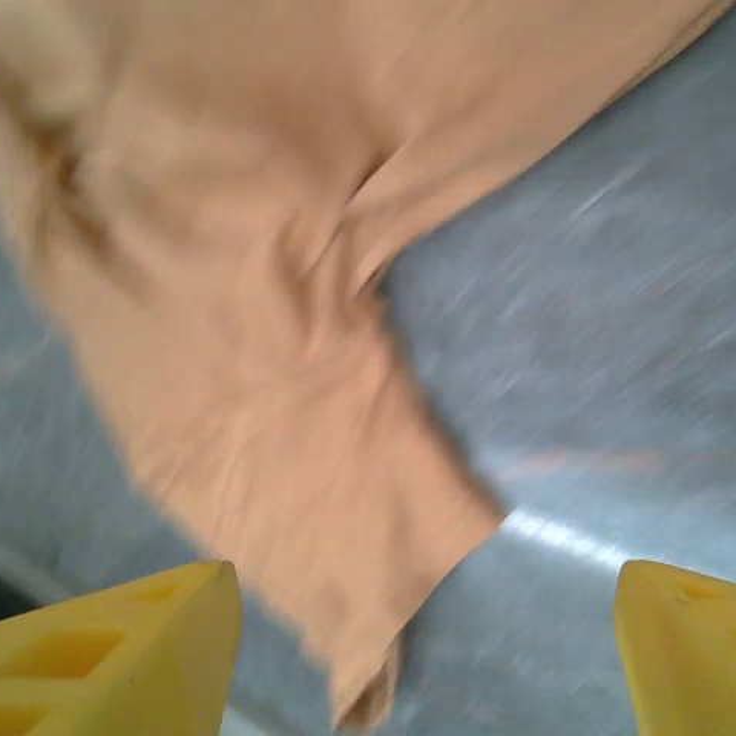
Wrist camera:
### Is the shirt at (233, 276) at a distance of less than 10 inches from the tips of the gripper fingers? Yes or no?
yes

